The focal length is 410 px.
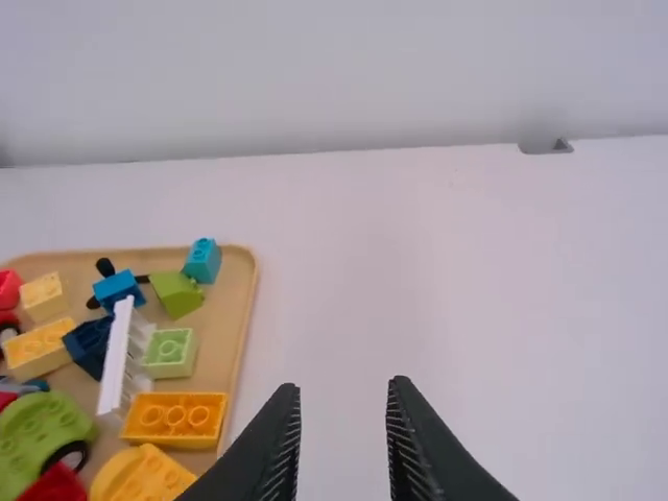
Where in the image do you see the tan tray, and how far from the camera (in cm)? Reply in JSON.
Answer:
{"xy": [225, 313], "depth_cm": 35.6}

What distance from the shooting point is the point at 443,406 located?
289mm

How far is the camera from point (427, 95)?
520mm

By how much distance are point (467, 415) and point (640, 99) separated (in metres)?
0.497

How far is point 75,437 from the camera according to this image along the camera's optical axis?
0.854 ft

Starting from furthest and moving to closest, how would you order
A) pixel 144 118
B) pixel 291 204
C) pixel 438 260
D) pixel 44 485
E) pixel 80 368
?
pixel 144 118 > pixel 291 204 > pixel 438 260 > pixel 80 368 > pixel 44 485

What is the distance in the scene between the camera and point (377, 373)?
31.1 cm

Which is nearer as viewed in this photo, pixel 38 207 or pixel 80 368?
pixel 80 368

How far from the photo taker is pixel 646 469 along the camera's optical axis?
0.253 metres

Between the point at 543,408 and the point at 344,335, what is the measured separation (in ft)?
0.507

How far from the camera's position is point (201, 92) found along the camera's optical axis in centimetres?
51.5

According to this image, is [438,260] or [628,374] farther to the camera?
[438,260]

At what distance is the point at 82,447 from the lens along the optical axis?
0.878 ft

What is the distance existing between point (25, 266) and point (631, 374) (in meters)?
0.556

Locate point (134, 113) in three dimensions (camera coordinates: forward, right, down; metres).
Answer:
(0.533, -0.276, -0.186)

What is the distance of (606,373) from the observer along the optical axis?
30.0 centimetres

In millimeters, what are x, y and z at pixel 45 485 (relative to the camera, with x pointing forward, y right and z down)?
(242, -178, 138)

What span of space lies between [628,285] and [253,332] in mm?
332
